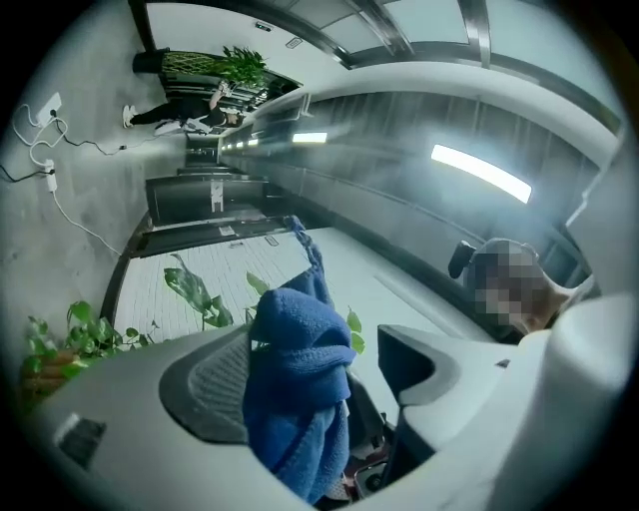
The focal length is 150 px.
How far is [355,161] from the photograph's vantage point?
260.6 centimetres

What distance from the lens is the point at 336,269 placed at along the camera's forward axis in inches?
76.42

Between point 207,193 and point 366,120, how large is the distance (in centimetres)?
362.7

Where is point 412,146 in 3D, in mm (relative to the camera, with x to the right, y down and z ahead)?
(1483, -1687, 1822)

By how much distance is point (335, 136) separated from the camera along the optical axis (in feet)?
9.038

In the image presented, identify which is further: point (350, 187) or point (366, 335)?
point (350, 187)

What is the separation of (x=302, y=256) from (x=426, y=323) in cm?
176.3

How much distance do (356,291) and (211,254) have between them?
180.9cm

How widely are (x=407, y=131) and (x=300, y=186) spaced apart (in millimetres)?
2586

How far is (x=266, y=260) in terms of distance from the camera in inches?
68.90

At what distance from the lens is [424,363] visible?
5.5 cm

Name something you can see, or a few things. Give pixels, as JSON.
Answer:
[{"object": "cloth", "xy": [295, 380]}]

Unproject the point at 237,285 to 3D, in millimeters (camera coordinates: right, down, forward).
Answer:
(-776, 308, 1336)

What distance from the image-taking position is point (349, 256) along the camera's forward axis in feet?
7.613

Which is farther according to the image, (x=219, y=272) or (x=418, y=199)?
(x=418, y=199)

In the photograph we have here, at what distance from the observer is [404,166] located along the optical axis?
200.4cm

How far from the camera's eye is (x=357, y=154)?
8.313 feet
